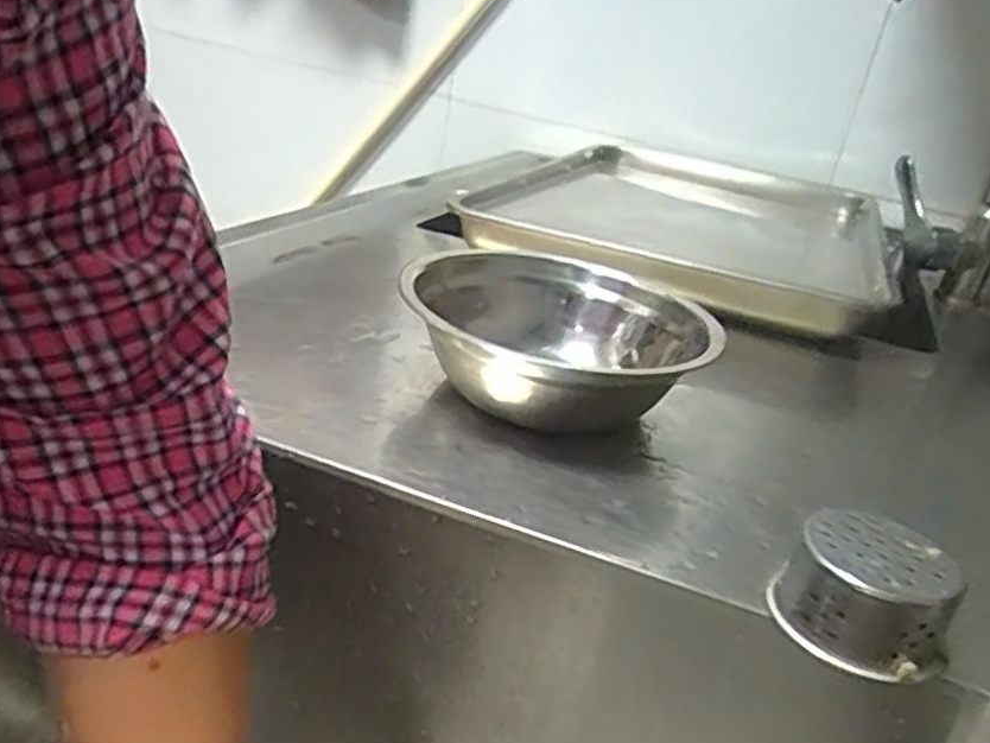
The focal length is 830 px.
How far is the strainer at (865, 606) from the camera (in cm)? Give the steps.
Opposite edges: (765, 593), (948, 654)
Actual span ≈ 8.1 cm
Span in pixels = sqrt((948 - 765)^2 + (654 - 593)^2) = 193 px
Distance = focal length * actual span / span in pixels = 830 * 8.1 / 193 = 34.8 cm
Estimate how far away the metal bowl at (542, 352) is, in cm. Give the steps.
Opposite edges: (397, 287), (723, 350)
Actual span ≈ 20.6 cm
Span in pixels = sqrt((723 - 397)^2 + (350 - 287)^2) = 332 px
Distance = focal length * actual span / span in pixels = 830 * 20.6 / 332 = 51.5 cm
